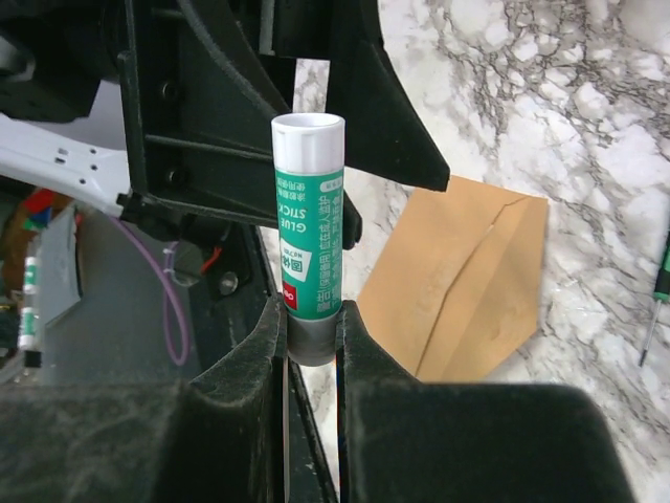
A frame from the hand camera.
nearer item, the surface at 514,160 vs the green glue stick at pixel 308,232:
green glue stick at pixel 308,232
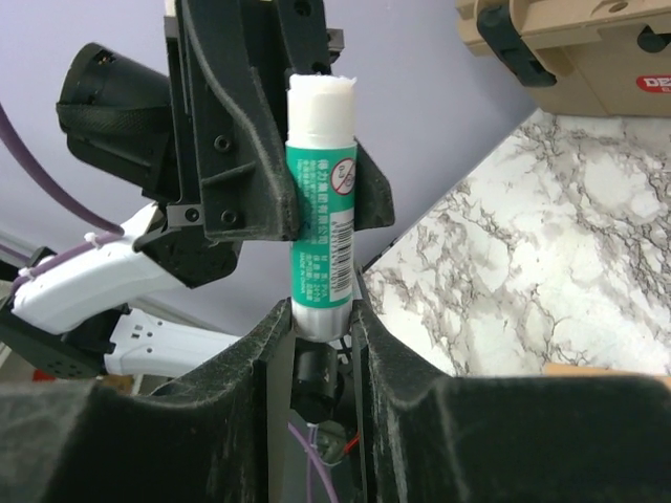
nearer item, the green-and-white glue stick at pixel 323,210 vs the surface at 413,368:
surface at 413,368
